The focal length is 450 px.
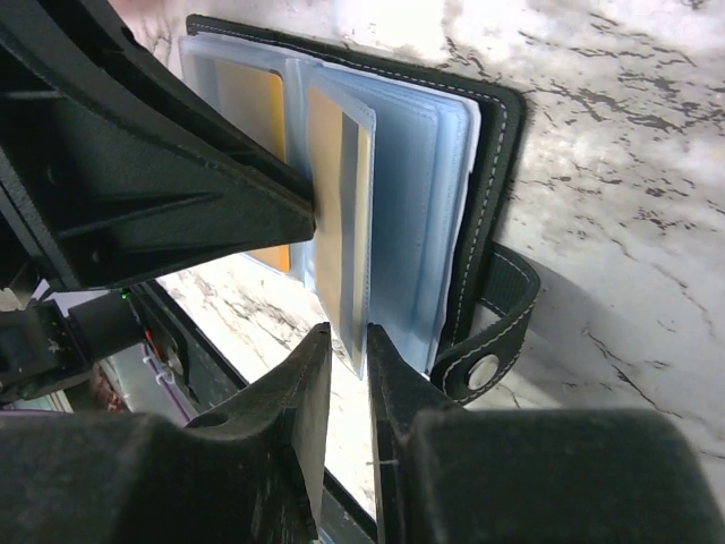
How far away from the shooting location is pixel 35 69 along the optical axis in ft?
0.34

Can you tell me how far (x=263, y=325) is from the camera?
10.73 inches

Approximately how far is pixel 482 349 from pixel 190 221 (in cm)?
10.0

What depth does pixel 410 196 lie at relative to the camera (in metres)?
0.13

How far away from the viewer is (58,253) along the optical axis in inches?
5.18

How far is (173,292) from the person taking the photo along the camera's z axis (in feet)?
1.26

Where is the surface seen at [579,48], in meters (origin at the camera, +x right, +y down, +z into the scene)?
(0.046, -0.049, 0.094)

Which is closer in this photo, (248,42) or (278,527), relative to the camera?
(278,527)

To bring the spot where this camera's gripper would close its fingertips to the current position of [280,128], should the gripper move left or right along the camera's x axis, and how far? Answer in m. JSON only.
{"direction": "left", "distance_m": 0.025}

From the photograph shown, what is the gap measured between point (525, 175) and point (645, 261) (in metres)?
0.04

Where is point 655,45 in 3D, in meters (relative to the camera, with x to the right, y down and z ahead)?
(0.056, -0.044, 0.085)

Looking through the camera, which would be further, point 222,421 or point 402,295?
point 402,295

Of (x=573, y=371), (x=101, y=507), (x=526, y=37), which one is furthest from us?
(x=573, y=371)

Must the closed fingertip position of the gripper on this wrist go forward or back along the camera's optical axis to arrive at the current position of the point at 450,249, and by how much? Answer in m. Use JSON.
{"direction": "back", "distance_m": 0.018}

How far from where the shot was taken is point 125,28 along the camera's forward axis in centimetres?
14.2

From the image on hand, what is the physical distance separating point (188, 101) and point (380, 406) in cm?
12.0

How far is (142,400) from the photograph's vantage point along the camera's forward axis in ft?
2.48

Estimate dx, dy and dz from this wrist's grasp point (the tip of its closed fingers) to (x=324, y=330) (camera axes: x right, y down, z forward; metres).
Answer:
(-0.007, -0.003, -0.012)

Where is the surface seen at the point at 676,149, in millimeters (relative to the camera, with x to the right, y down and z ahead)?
(63, -26, 89)

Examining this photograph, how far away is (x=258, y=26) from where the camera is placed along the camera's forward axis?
0.551 feet

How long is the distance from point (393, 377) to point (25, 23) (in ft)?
0.38

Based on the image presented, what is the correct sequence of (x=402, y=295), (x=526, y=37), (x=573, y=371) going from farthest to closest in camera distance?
(x=402, y=295), (x=573, y=371), (x=526, y=37)

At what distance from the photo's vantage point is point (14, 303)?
5.12 inches

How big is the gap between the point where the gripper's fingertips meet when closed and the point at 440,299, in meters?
0.03

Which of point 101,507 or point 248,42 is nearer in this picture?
point 101,507

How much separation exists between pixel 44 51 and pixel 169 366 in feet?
1.40

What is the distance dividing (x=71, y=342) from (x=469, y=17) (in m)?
0.45
